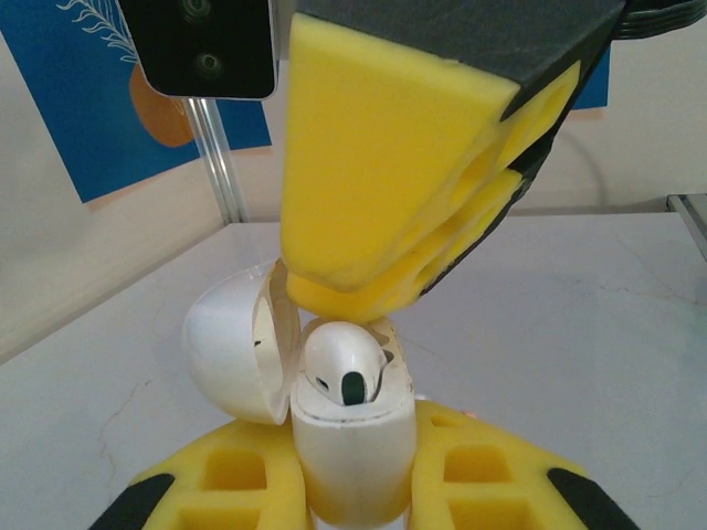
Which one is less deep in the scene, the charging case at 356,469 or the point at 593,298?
charging case at 356,469
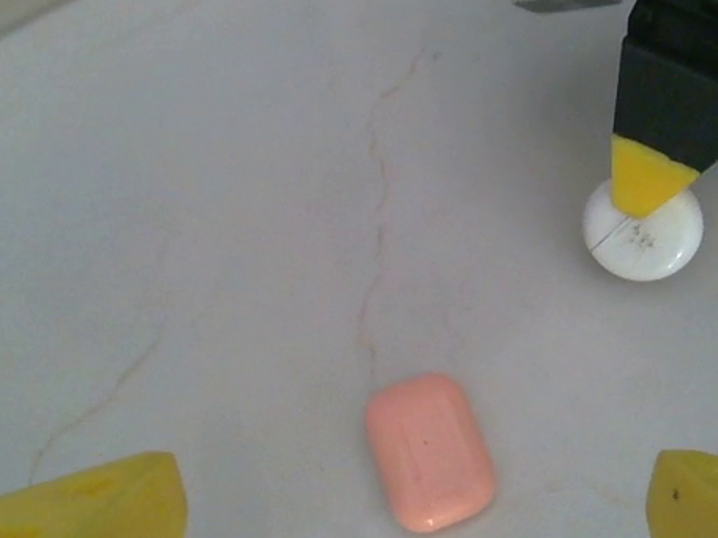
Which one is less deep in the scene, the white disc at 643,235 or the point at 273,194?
white disc at 643,235
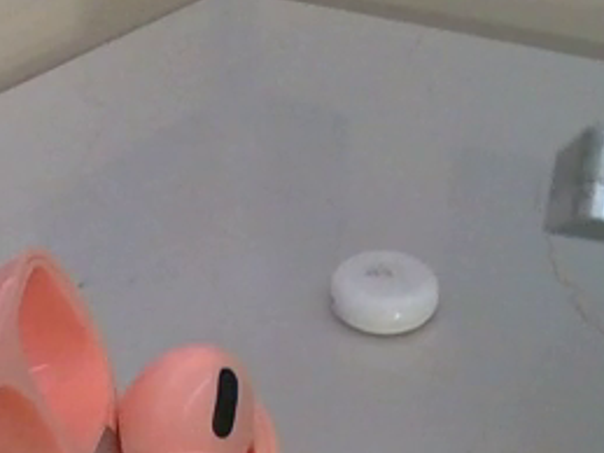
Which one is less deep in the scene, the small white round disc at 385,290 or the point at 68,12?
small white round disc at 385,290
